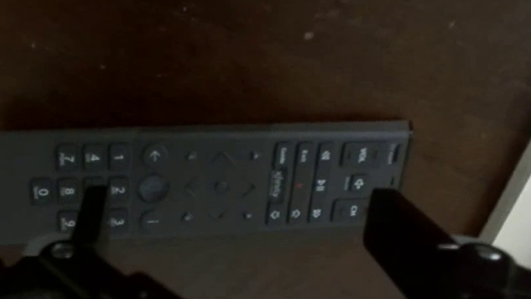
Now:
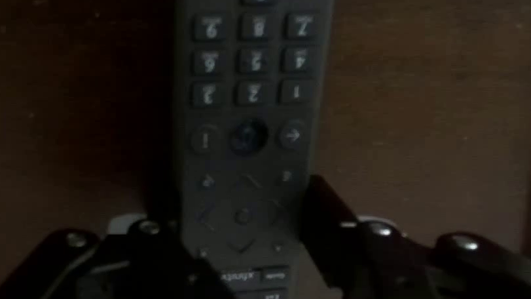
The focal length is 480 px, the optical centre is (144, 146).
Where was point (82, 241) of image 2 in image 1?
on the gripper
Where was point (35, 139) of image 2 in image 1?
[97, 87]
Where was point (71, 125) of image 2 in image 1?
[129, 86]
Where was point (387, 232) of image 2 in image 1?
on the gripper
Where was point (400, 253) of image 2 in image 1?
on the gripper
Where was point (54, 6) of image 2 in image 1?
out of view
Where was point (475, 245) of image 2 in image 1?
on the gripper
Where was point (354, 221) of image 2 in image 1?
on the gripper
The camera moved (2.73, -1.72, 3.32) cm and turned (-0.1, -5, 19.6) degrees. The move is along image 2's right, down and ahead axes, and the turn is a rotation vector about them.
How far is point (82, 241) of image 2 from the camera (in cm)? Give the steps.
Match in image 1: it moves with the camera, so can't triangulate
Depth ≈ 11.7 cm
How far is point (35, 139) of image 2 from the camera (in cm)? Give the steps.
Match in image 1: (97, 87)
Lens distortion: small
Without the rotation = (97, 87) rotated by (0.1, 5, -19.6) degrees = (121, 99)
Disparity in x = 121 - 35 = 86 px
Pixels from centre = 121 - 144 = -23 px
Depth = (focal length · move right - pixels from centre · move ahead) / disparity = (480 · 2.73 - (-23) · 3.32) / 86 = (1310.4 - (-76.36)) / 86 = 1386.76 / 86 = 16.1 cm
